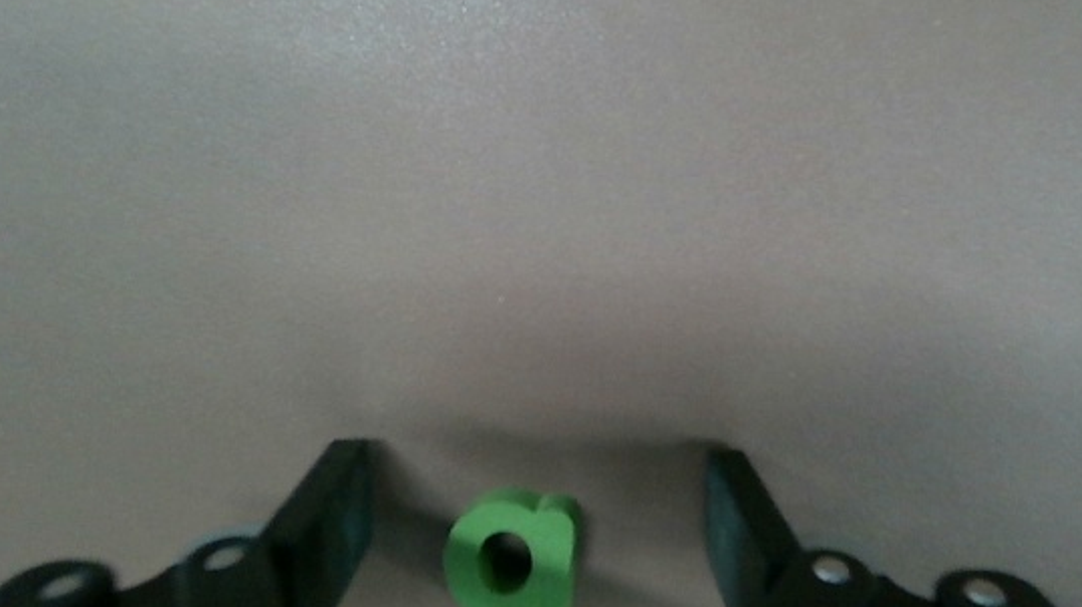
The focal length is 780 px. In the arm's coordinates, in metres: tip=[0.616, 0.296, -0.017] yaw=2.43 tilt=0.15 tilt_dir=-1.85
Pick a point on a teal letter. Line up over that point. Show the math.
Teal letter: at (511, 549)
Where the gripper would land: (543, 479)
Gap right in the picture ≈ -0.005 m
Gap up in the picture ≈ -0.011 m
Picture right, in the arm's axes = (cos(yaw), sin(yaw)) = (cos(2.43), sin(2.43)) = (-0.757, 0.653)
Picture up, in the arm's axes = (-sin(yaw), cos(yaw)) = (-0.653, -0.757)
Move = gap right × picture right + gap up × picture up = -0.005 × (-0.757, 0.653) + (-0.011) × (-0.653, -0.757) = (0.011, 0.005) m
New position = tip + move = (0.616, 0.296) + (0.011, 0.005) = (0.627, 0.301) m
Length of the move = √(0.011² + 0.005²) = 0.012 m
Lined up to begin with (within 0.02 m)? 0.012 < 0.02, so yes
